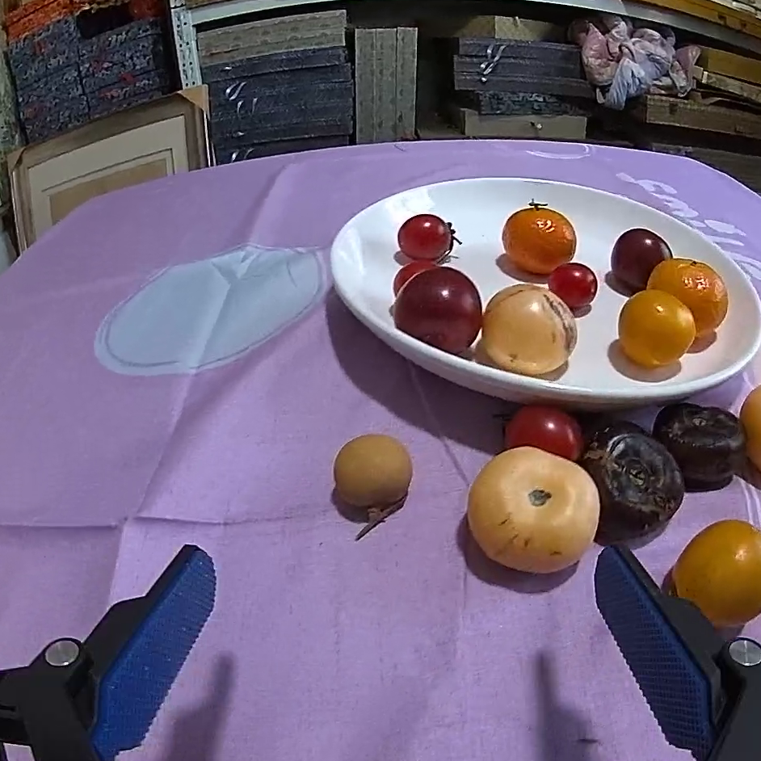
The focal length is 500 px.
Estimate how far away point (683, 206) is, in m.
0.448
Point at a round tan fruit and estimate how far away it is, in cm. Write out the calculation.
Position in the image: (531, 503)
Opposite edges: (512, 568), (553, 454)
Size in the image = sqrt((553 - 512)^2 + (568 - 454)^2) = 121 px
True size: about 4.1 cm
Distance = focal length * true size / size in the image = 500 * 4.1 / 121 = 16.9 cm
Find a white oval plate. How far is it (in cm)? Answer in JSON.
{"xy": [473, 194], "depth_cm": 35.8}
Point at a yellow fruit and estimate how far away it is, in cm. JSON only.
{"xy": [725, 569], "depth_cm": 13.0}
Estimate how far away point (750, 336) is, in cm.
21.6
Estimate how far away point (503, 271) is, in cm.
31.0
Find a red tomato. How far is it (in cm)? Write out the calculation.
Position in the image: (549, 430)
Opposite edges: (507, 424), (582, 438)
Size in the image = sqrt((582 - 507)^2 + (438 - 424)^2) = 76 px
True size: about 3.0 cm
Distance = focal length * true size / size in the image = 500 * 3.0 / 76 = 19.7 cm
